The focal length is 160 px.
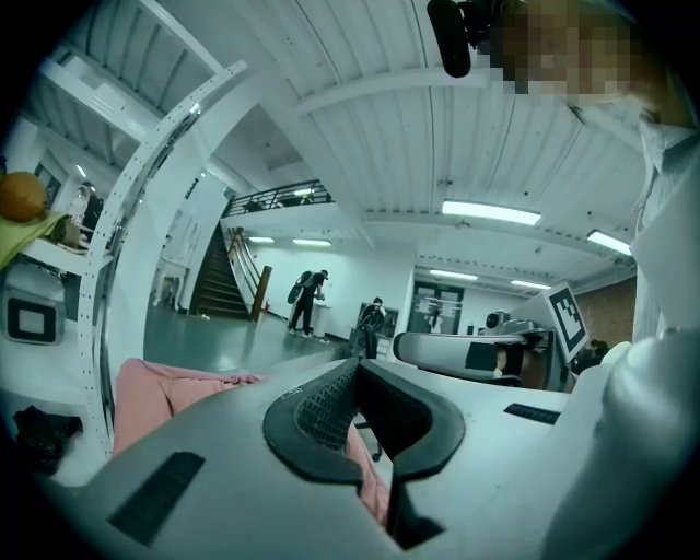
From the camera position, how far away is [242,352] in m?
1.671

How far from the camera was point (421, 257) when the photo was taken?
411.5 centimetres

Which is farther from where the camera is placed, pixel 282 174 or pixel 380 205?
pixel 282 174

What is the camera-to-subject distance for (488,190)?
156.8 centimetres

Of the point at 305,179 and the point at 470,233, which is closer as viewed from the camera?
the point at 470,233

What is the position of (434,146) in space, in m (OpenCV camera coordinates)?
(0.814, -1.348, 1.320)

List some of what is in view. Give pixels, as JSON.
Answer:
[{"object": "pink padding", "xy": [176, 388]}]

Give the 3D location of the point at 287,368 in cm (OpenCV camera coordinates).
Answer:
(-83.4, 111.4, 180.9)

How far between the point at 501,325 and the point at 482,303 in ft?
18.079

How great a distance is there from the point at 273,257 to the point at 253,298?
5.372 ft

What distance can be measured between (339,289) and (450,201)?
9.442 feet

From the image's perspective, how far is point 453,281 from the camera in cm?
474.4

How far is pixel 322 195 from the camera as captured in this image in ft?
11.129

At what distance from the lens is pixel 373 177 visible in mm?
2015

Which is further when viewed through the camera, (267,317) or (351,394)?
(267,317)

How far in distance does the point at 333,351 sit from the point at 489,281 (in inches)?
168.88

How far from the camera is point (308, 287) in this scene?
3.156 metres

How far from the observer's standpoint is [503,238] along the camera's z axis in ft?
7.603
